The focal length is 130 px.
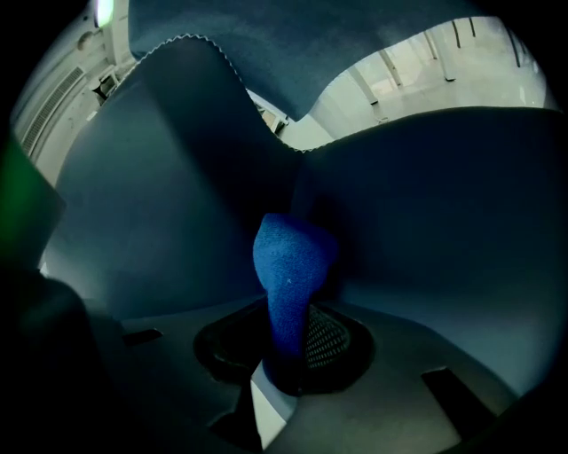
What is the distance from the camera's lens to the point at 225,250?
14.5 centimetres

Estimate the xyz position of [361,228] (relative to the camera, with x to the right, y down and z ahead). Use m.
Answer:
(0.061, 0.001, 0.101)

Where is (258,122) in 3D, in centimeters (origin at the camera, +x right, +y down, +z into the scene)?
(-3.7, -13.9, 14.9)

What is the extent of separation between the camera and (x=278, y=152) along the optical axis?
0.558 ft

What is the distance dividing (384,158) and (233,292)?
21.6cm

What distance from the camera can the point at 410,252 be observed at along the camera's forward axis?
6.9 centimetres

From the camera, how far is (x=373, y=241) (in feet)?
0.30

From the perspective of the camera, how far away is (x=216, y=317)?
5.6 centimetres

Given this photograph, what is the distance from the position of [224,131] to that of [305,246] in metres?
0.16

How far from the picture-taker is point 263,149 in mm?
158

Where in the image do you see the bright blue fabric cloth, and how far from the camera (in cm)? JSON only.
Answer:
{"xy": [288, 270], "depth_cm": 8.7}

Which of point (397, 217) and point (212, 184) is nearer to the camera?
point (397, 217)

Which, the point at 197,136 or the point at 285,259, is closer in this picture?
the point at 285,259

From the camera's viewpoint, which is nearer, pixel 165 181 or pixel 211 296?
pixel 165 181

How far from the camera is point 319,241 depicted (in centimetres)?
9.7

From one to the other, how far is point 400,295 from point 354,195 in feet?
0.29

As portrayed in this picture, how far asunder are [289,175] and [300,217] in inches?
2.65

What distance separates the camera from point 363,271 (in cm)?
9.1
